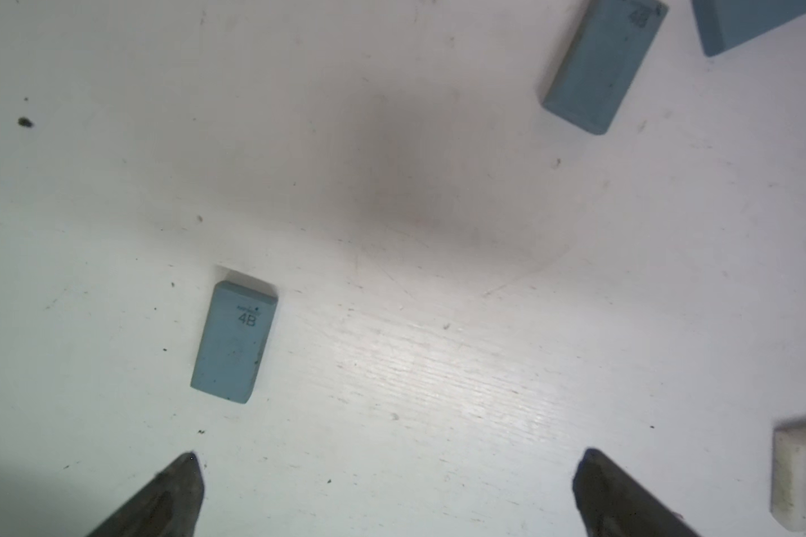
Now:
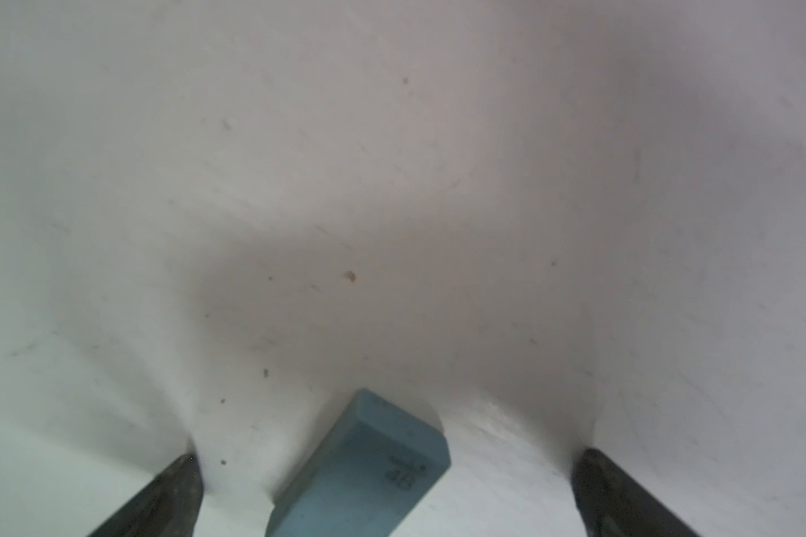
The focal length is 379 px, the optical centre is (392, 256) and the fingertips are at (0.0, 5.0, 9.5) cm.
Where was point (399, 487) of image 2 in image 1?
[248, 325]
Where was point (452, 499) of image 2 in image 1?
[299, 344]
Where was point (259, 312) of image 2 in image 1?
[161, 250]
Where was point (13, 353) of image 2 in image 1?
[46, 307]
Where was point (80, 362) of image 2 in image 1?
[81, 304]
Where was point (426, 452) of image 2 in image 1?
[258, 299]
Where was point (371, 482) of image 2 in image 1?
[233, 325]
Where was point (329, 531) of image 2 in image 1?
[221, 366]
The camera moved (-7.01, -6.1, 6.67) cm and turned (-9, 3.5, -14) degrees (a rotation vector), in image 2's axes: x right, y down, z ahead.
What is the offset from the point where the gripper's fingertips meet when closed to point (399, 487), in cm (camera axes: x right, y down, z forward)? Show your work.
Same point in image 1: (248, 325)
Lens distortion: small
With the camera's turn undone = (248, 325) rotated by (9, -3.5, 14) degrees = (217, 226)
Parallax in y = 226 - 487 = -261 px
Pixels from centre = 226 - 256 = -30 px
Depth = (focal length * move down - pixels from centre * move ahead) / parallax = (379 * (-6.1) - (-30) * 6.67) / (-261) = (-2311.9 - (-200.1)) / (-261) = -2111.8 / (-261) = 8.1 cm
Right of the camera: about 0.2 cm
Down from the camera: about 4.6 cm
From the fingertips = (right, down, depth) - fingertips = (0.2, 4.6, 8.1) - (0.0, 5.0, 9.5) = (0.2, -0.4, -1.4) cm
Is that point where the fingertips would close? maybe
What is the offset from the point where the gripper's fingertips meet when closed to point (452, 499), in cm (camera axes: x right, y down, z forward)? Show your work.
Same point in image 1: (299, 344)
Lens distortion: small
With the camera's turn undone = (299, 344) rotated by (9, -3.5, 14) degrees = (265, 257)
Parallax in y = 257 - 499 = -242 px
Pixels from centre = 257 - 256 = 1 px
Depth = (focal length * move down - pixels from centre * move ahead) / parallax = (379 * (-6.1) - 1 * 6.67) / (-242) = (-2311.9 - 6.67) / (-242) = -2318.57 / (-242) = 9.6 cm
Right of the camera: about 1.5 cm
Down from the camera: about 5.7 cm
From the fingertips = (right, down, depth) - fingertips = (1.5, 5.7, 9.6) - (0.0, 5.0, 9.5) = (1.5, 0.7, 0.1) cm
Is that point where the fingertips would close? yes
